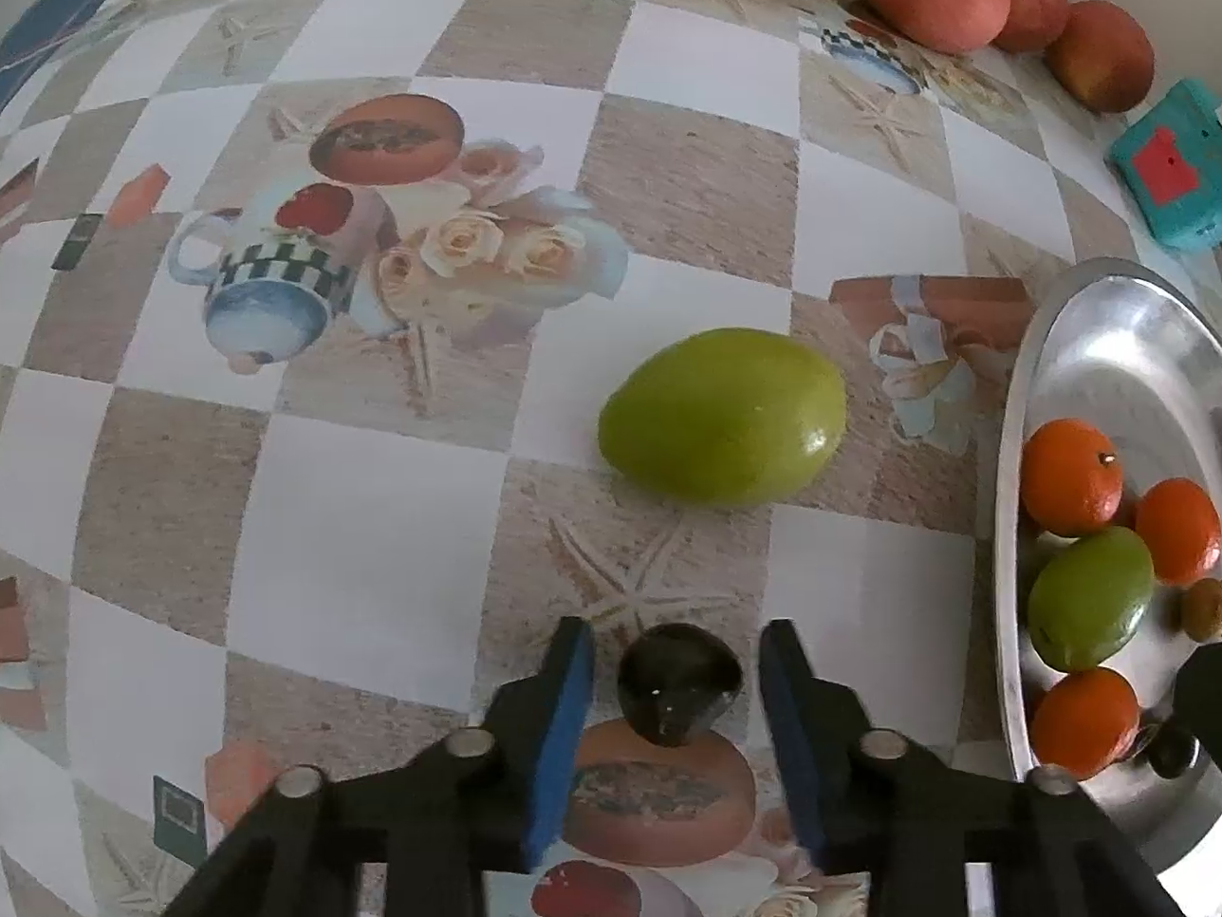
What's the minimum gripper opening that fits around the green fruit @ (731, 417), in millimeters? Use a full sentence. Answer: The green fruit @ (731, 417) has a width of 36 mm.
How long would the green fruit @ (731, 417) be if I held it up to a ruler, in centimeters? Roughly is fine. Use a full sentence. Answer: The longest measurement of the green fruit @ (731, 417) is around 5 cm.
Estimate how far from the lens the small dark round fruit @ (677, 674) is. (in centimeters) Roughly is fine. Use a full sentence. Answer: Measured from the camera, the small dark round fruit @ (677, 674) is 11 cm away.
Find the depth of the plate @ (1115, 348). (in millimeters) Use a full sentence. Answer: From the lens, the plate @ (1115, 348) is about 176 mm away.
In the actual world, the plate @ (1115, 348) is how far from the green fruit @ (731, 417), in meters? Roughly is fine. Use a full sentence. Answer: Going straight from the plate @ (1115, 348) to the green fruit @ (731, 417) covers 0.18 m.
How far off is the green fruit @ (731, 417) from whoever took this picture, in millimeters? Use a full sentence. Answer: From the viewpoint of this photo, the green fruit @ (731, 417) is 111 mm away.
